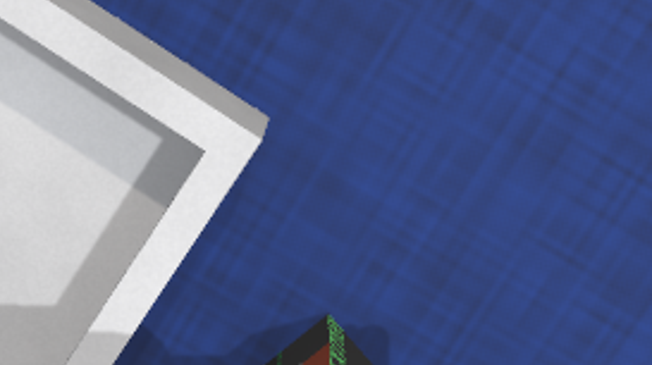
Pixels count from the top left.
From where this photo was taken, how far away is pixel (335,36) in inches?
Approximately 7 inches
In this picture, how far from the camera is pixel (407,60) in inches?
Approximately 8 inches
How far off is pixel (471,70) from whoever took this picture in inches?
Approximately 8 inches
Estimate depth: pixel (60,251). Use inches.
Approximately 8 inches
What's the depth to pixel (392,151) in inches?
Approximately 8 inches
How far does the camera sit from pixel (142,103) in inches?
Approximately 7 inches
